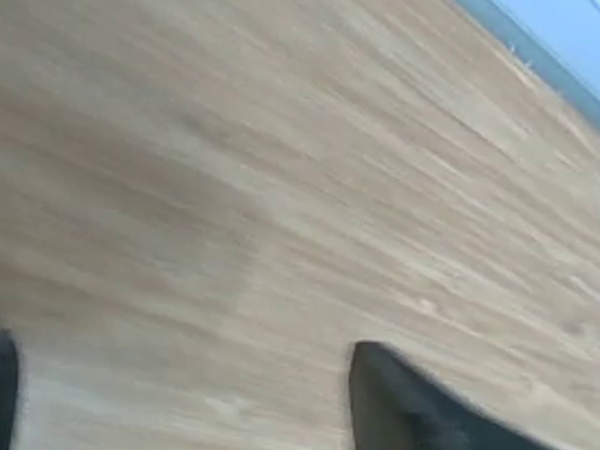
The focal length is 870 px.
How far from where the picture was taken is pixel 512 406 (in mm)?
252

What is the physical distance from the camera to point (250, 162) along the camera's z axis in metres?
0.174

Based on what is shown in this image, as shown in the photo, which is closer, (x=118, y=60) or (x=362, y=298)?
(x=118, y=60)

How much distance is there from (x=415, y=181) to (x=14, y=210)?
0.323 feet

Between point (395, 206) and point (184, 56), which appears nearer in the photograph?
point (184, 56)

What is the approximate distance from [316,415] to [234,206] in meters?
0.058

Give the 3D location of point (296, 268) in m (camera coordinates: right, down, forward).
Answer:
(-0.001, 0.009, 0.187)

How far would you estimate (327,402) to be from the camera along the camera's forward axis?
20.3cm

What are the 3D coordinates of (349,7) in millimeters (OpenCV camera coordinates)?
(10, -45, 183)

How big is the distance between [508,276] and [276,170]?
8.8cm

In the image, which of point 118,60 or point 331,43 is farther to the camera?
point 331,43

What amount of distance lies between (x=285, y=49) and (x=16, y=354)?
7.9 cm

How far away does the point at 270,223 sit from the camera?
0.180m

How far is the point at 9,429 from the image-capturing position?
13.8 cm

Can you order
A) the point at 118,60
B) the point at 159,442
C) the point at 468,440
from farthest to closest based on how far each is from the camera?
the point at 159,442 > the point at 118,60 > the point at 468,440

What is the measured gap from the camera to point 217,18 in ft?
0.531

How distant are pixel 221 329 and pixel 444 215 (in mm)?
68

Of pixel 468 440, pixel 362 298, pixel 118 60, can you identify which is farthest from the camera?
pixel 362 298

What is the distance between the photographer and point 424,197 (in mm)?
209

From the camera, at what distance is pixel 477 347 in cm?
23.6

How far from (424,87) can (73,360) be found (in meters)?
0.101

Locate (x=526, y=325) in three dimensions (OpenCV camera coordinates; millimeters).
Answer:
(62, 28, 248)

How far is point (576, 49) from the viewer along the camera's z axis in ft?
0.773
